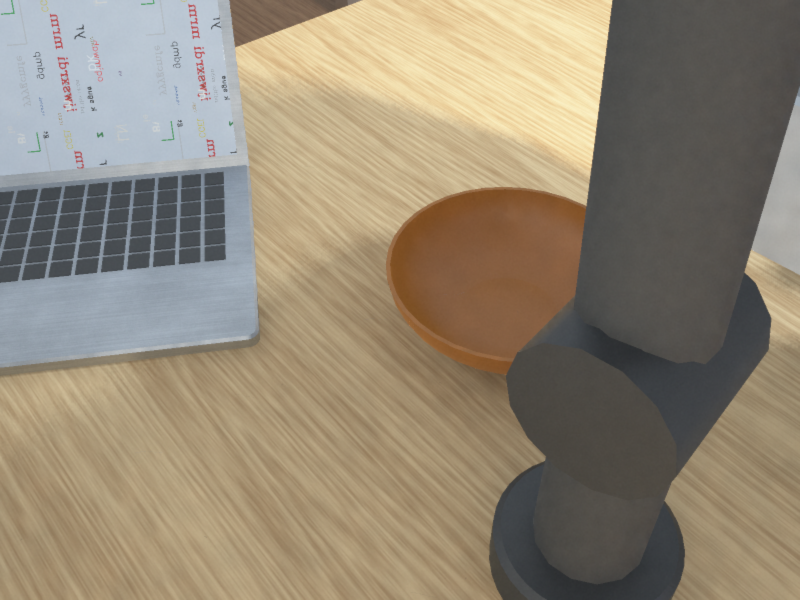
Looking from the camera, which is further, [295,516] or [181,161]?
[181,161]

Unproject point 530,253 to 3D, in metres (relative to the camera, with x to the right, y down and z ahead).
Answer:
(0.100, -0.036, 0.664)

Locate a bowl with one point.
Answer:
[486,270]

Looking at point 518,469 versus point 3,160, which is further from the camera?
point 3,160

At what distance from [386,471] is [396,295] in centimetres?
11.6

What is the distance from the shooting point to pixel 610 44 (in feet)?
0.89

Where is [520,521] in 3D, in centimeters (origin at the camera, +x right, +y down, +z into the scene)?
(6.6, 12.1, 47.3)

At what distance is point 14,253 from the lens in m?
0.66

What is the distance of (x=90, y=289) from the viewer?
0.63 metres

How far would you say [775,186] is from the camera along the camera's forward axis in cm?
43.9

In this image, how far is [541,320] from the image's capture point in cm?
62.4

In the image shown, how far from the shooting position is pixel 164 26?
2.310ft

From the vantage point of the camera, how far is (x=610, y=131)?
0.28m

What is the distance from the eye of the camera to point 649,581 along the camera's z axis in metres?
0.45

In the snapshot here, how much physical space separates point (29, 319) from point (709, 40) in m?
0.52

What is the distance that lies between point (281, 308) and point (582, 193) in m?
0.28

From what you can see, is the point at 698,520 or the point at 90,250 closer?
the point at 698,520

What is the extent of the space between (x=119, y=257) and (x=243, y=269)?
0.10m
